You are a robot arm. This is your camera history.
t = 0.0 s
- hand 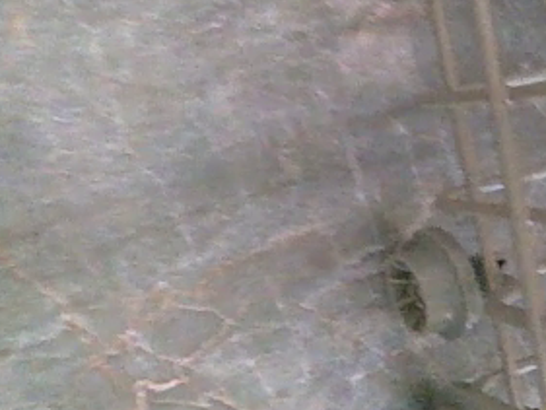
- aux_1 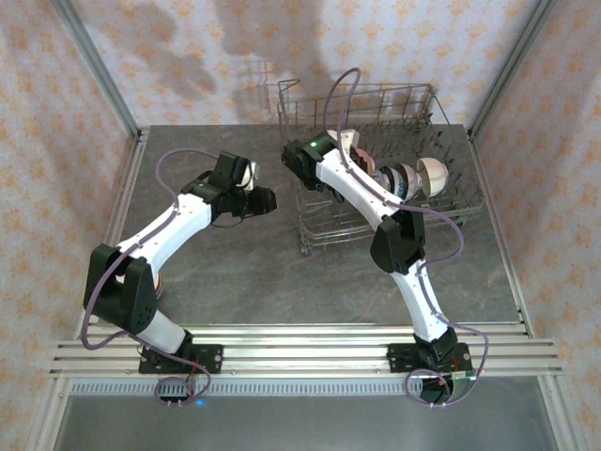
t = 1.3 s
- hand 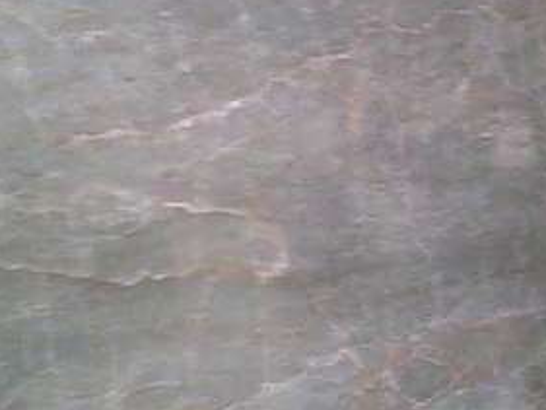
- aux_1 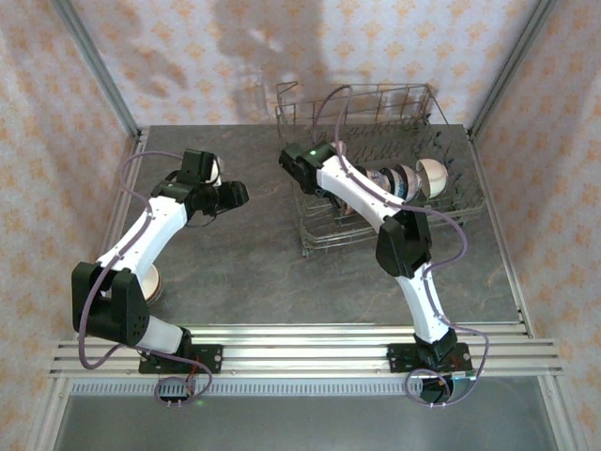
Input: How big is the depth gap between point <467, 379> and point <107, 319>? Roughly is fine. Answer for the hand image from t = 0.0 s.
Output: Looks like 4 cm.
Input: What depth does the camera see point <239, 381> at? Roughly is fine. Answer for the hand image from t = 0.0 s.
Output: It's 23 cm away.
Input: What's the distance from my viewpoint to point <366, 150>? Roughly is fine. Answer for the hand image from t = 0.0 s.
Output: The depth is 25 cm.
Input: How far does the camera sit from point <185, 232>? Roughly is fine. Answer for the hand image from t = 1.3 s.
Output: The camera is 24 cm from point <185, 232>.
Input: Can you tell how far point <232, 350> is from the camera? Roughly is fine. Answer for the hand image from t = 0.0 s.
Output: It's 23 cm away.
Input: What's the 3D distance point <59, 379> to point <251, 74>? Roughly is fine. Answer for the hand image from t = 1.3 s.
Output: About 11 cm.
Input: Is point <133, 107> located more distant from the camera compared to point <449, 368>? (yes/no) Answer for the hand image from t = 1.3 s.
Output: No
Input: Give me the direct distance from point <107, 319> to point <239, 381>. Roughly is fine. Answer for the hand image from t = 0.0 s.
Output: Close to 4 cm.
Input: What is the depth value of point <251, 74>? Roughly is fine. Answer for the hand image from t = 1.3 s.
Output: Somewhere near 24 cm.
